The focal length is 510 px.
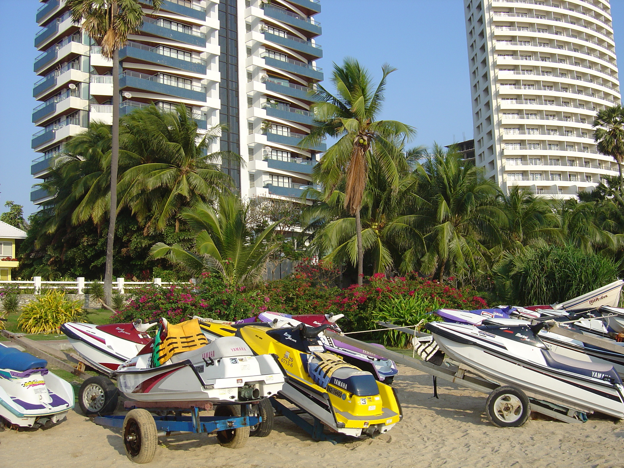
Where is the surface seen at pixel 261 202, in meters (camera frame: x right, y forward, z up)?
(-3.82, 38.38, 2.39)

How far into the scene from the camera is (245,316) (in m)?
12.6

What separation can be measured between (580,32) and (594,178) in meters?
21.7

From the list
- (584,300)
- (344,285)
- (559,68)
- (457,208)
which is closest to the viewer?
(584,300)

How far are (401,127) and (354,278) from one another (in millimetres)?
10772

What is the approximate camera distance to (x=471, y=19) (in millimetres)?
75500

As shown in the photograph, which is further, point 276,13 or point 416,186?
point 276,13

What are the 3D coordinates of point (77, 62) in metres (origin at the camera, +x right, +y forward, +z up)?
(-20.50, 44.75, 14.97)

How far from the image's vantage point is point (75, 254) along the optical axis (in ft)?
104

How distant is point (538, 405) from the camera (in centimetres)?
726

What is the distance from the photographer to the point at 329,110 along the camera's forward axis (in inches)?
828

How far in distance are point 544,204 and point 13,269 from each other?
1540 inches

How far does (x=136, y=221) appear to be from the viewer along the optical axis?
30.6m

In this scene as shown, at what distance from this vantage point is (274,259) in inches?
1176

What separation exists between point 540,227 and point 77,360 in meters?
25.5

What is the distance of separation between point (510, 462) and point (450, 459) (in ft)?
2.11

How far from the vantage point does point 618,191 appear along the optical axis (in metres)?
45.1

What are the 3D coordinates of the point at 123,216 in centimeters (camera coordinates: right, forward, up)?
(-1135, 3083, 107)

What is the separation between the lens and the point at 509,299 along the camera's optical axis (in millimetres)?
17094

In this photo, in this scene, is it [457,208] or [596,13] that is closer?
[457,208]

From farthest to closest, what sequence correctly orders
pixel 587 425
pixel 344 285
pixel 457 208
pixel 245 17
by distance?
pixel 245 17, pixel 344 285, pixel 457 208, pixel 587 425

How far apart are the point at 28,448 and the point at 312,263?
21230mm

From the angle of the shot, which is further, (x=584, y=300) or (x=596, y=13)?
(x=596, y=13)
